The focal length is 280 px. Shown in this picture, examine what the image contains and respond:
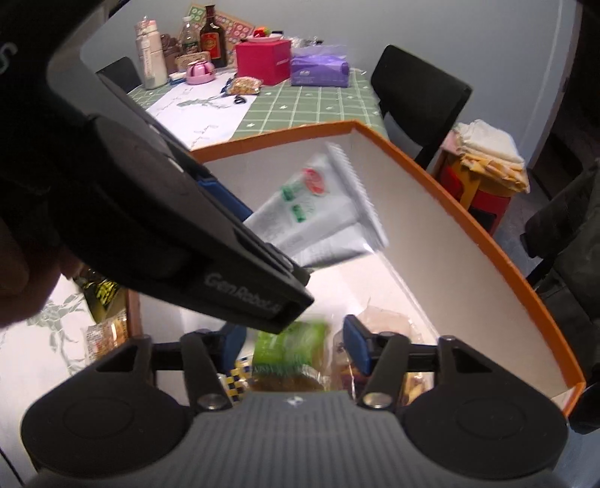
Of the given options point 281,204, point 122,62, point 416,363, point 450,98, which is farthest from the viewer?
point 122,62

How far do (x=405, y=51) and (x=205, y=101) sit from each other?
0.56 metres

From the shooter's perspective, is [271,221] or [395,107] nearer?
[271,221]

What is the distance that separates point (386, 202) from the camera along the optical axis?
0.25 meters

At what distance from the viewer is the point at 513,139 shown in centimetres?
90.3

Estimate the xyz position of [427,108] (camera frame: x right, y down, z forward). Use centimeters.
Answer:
(28.0, -31.0, 49.9)

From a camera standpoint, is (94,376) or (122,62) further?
(122,62)

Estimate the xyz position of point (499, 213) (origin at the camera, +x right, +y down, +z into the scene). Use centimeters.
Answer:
(72.2, -14.2, 80.3)

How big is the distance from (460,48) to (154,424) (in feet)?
3.88

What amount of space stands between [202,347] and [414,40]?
1.09m

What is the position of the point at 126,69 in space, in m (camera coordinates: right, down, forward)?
(-0.621, -0.673, 0.722)

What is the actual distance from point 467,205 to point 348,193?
0.86m

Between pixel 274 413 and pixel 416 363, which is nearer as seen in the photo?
pixel 274 413

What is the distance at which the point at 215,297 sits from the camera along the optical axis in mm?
69

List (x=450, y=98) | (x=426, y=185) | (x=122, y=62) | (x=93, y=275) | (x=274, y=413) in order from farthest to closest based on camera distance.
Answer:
1. (x=122, y=62)
2. (x=450, y=98)
3. (x=93, y=275)
4. (x=426, y=185)
5. (x=274, y=413)

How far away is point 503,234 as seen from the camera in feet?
4.38

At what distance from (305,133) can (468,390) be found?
242 millimetres

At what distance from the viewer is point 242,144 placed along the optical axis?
22.8cm

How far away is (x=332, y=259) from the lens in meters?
0.15

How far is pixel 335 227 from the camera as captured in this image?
154 millimetres

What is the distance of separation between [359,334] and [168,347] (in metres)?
0.07

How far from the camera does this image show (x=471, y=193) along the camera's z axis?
30.23 inches

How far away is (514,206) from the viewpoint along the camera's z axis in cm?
150.9
